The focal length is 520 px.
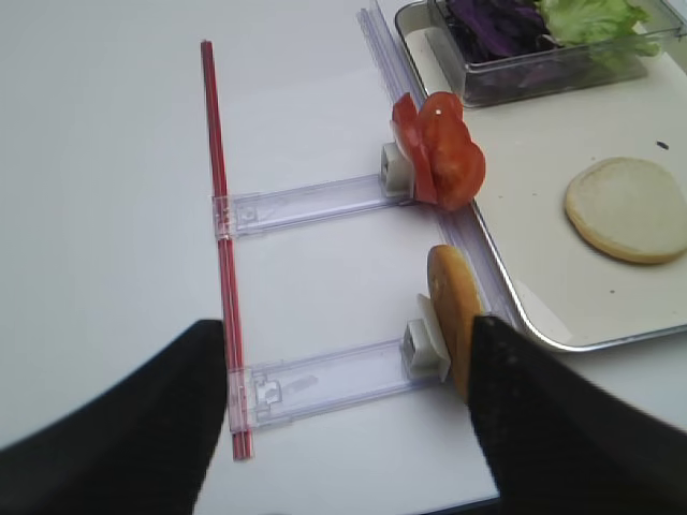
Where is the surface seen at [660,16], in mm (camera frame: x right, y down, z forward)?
(274, -187, 459)

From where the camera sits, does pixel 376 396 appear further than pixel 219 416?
Yes

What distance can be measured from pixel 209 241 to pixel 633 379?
0.985 feet

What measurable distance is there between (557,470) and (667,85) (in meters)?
0.496

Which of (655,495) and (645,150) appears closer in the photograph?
(655,495)

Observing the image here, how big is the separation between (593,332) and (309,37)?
1.229ft

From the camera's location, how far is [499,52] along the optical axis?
17.90 inches

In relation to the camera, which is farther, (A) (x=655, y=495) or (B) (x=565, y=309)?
(B) (x=565, y=309)

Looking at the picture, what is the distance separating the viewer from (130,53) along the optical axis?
0.523m

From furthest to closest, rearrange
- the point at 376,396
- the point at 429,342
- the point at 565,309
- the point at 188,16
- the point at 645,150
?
the point at 188,16
the point at 645,150
the point at 565,309
the point at 376,396
the point at 429,342

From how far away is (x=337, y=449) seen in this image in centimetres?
31.1

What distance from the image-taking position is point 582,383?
0.087 metres

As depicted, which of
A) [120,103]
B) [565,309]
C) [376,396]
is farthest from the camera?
[120,103]

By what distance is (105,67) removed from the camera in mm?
513

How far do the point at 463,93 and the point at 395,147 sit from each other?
0.363 feet

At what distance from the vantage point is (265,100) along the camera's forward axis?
0.480 m

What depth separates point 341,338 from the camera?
34.9cm

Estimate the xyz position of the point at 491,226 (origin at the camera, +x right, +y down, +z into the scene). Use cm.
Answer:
(10.9, -0.4, 39.4)

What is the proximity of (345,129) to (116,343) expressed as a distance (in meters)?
0.246

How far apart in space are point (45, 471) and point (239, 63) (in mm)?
491

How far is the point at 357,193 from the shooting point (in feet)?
1.365

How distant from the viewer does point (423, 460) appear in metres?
0.306

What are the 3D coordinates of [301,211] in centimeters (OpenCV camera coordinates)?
(-3.4, -1.6, 40.8)

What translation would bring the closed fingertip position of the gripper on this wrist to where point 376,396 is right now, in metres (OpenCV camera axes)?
(0.018, 0.074, 0.207)

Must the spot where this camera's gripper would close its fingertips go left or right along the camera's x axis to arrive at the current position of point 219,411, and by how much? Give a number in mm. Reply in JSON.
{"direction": "left", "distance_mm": 28}

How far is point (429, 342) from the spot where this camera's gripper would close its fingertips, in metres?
0.185

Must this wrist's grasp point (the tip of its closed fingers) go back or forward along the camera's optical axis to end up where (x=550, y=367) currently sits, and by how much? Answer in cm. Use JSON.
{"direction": "back", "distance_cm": 2.9}
